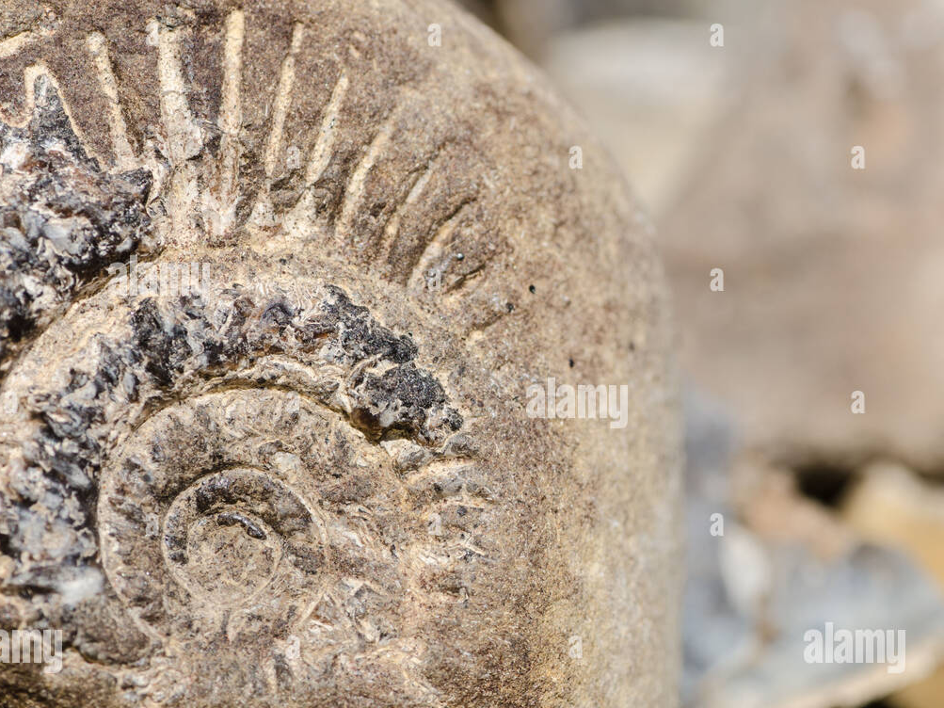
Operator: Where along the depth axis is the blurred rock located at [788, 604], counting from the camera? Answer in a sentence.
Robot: The z-distance from the camera to the blurred rock located at [788, 604] is 143 mm.
